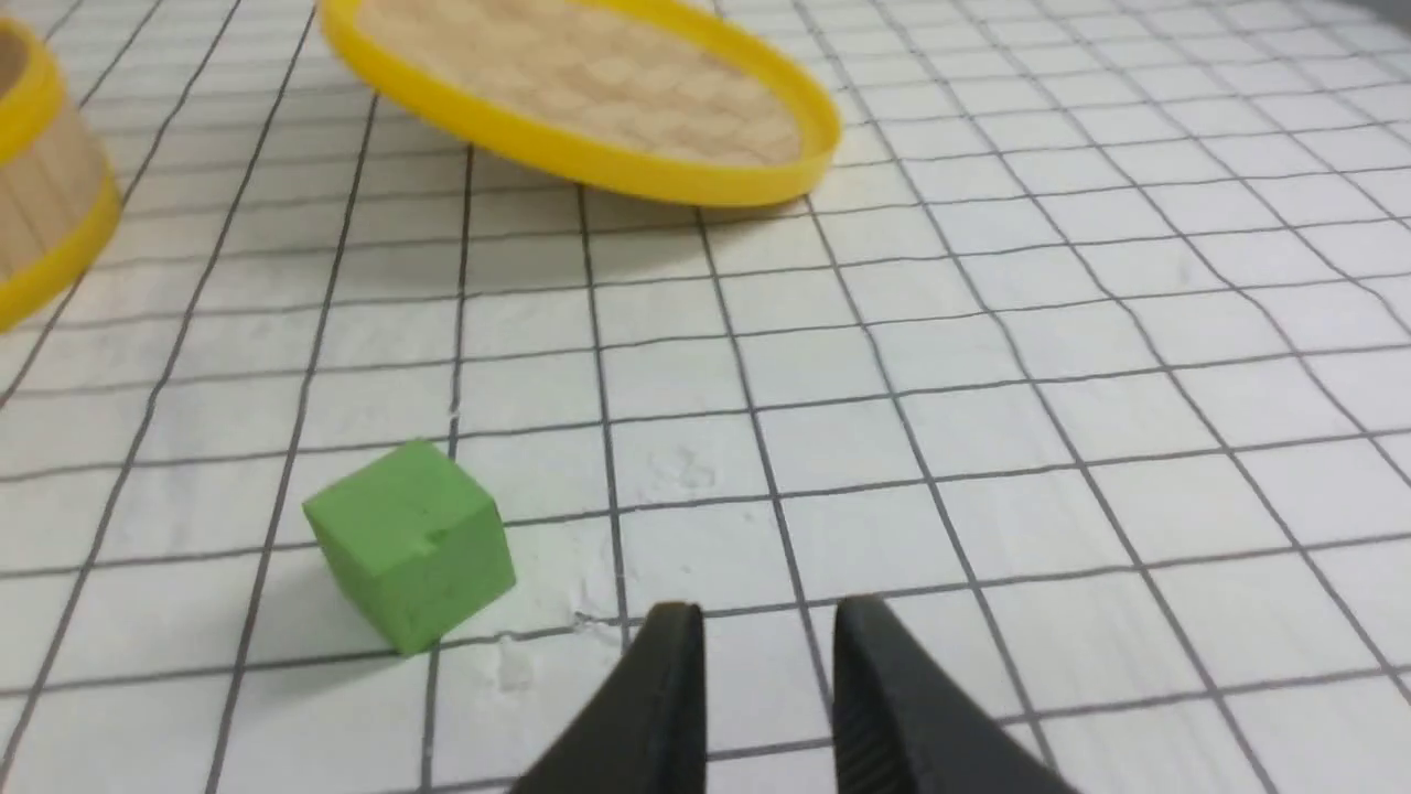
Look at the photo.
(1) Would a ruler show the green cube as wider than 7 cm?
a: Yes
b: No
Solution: b
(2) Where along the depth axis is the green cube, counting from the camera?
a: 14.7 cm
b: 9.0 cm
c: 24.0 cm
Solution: c
